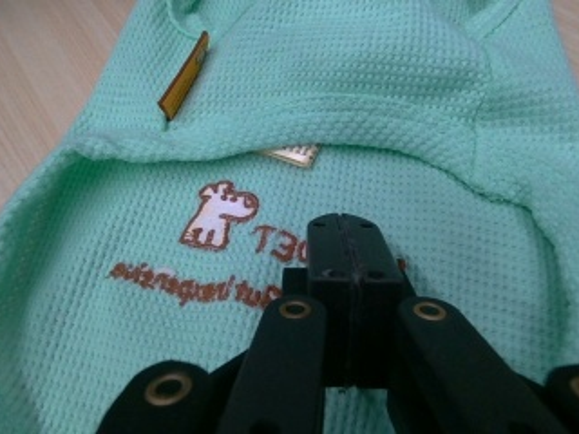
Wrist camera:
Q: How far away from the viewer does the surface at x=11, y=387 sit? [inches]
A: 3.8 in.
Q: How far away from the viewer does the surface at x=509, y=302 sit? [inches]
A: 3.6 in.
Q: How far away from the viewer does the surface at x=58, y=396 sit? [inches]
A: 4.2 in.
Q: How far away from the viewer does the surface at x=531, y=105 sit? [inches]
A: 4.7 in.
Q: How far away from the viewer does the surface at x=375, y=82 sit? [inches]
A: 4.9 in.
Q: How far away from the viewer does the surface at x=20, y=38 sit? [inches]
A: 7.0 in.
